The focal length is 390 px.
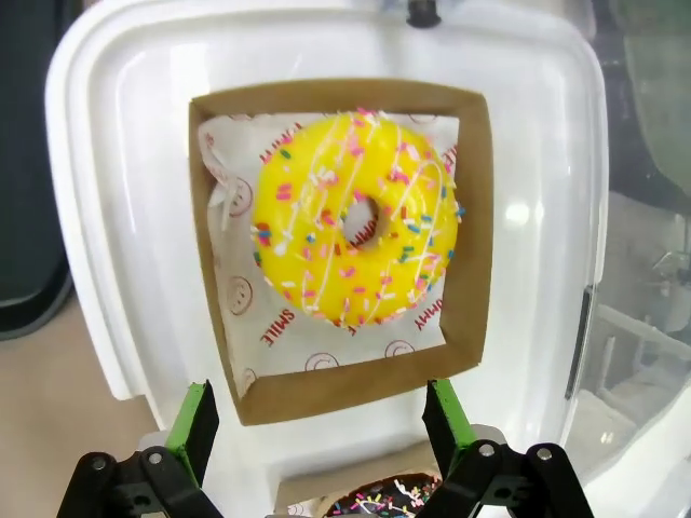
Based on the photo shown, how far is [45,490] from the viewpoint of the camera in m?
0.176

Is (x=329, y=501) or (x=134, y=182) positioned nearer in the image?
(x=134, y=182)

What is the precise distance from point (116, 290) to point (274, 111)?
0.103 m

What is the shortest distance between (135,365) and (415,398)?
16.4cm

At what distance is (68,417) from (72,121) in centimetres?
16.2

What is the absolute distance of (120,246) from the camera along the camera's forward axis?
152mm

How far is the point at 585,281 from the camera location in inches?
9.47

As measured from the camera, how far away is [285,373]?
0.636ft

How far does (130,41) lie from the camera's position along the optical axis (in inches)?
4.92

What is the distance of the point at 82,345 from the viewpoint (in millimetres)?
167

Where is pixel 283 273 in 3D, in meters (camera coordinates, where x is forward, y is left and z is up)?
(0.152, 0.024, -0.002)

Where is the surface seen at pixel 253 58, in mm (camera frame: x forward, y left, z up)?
(153, 41, 93)

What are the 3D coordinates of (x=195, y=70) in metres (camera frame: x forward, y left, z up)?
(0.145, 0.064, 0.085)

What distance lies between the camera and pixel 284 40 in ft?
0.509

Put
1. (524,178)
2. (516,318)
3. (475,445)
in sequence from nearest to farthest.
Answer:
(475,445), (524,178), (516,318)

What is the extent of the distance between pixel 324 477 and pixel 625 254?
35.2 cm

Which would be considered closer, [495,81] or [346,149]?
[346,149]

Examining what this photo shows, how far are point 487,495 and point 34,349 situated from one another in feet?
0.712

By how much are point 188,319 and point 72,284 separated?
0.059 m

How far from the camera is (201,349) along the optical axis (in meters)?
0.180

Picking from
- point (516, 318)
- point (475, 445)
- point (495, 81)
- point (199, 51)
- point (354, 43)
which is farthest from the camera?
point (516, 318)

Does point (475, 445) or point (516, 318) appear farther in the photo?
point (516, 318)

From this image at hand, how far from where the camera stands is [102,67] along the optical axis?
12.4 cm
